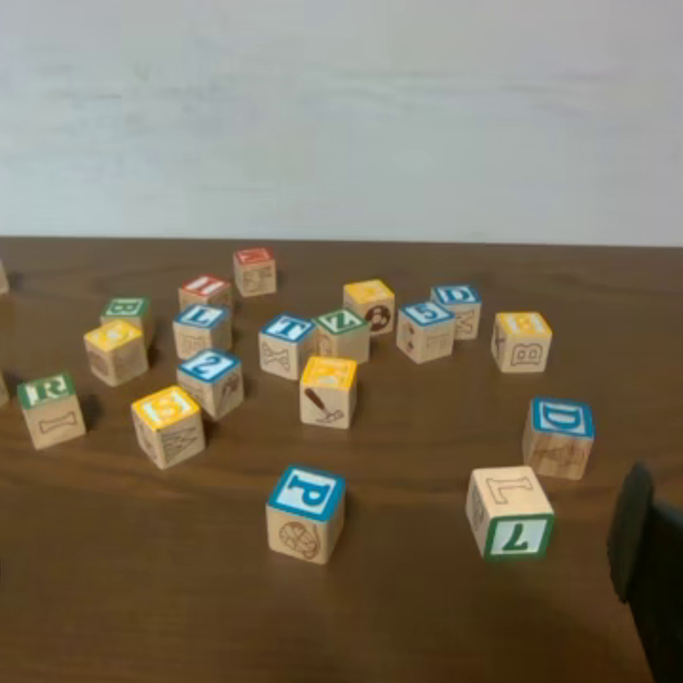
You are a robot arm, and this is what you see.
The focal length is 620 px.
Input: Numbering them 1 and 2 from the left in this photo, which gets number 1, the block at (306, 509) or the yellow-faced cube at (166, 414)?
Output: The yellow-faced cube
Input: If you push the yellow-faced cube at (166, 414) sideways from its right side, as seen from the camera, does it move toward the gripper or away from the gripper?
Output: Away from the gripper
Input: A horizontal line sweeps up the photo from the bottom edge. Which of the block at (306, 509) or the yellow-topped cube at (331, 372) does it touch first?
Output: The block
